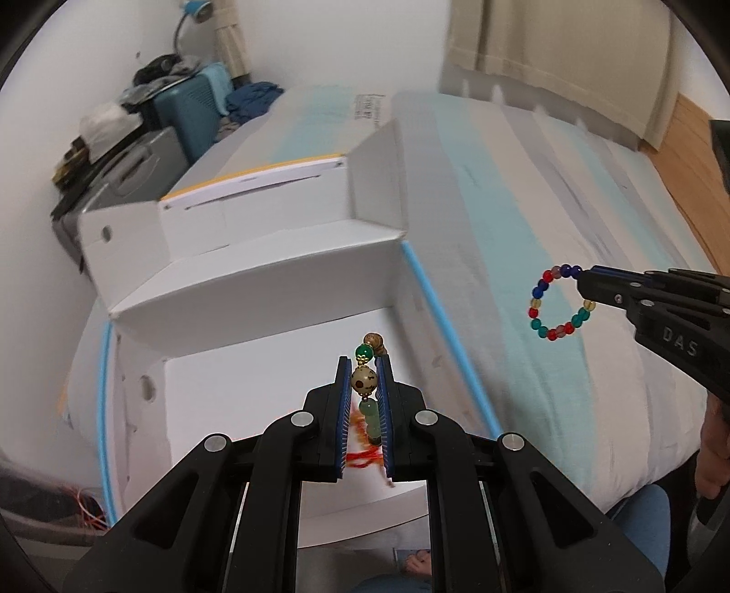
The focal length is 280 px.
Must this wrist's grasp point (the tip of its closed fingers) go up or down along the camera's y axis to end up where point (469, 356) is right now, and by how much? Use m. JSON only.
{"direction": "down", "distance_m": 0.034}

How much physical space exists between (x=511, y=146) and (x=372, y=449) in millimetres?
899

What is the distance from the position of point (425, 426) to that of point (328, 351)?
264 millimetres

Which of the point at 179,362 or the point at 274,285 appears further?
the point at 179,362

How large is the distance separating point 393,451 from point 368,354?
59mm

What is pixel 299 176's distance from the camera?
427mm

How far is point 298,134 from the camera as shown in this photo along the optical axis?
0.717 metres

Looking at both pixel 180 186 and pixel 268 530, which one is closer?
pixel 268 530

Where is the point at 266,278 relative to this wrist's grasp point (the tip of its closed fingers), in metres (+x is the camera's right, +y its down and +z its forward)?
(-0.093, -0.056, 0.129)

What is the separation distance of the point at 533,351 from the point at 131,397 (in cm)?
49.6

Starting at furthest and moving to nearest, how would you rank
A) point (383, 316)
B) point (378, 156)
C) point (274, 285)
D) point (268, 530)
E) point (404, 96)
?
point (404, 96)
point (383, 316)
point (378, 156)
point (274, 285)
point (268, 530)

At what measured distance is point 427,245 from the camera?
0.433 metres

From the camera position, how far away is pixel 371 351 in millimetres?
124

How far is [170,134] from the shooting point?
59.3 centimetres

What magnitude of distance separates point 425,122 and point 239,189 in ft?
2.159

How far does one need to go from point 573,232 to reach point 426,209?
342 mm

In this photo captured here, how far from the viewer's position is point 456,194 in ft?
1.732

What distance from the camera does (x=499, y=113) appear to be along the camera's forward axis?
0.820 metres

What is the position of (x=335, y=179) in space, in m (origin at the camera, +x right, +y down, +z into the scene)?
(-0.047, -0.205, 0.444)

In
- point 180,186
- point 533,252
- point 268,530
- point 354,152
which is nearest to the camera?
point 268,530

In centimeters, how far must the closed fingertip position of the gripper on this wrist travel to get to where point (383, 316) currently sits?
22.7

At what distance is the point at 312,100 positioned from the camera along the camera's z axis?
83.7 cm

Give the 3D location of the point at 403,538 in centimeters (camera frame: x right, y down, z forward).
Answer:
(4.4, 25.8, 22.0)

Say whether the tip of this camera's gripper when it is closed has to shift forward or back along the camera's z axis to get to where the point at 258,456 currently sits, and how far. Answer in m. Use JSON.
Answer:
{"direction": "back", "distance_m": 0.072}

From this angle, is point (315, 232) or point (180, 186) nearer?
point (315, 232)

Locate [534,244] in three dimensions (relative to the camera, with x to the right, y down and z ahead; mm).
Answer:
(317, -102, 444)

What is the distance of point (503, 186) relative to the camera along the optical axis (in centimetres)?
56.2
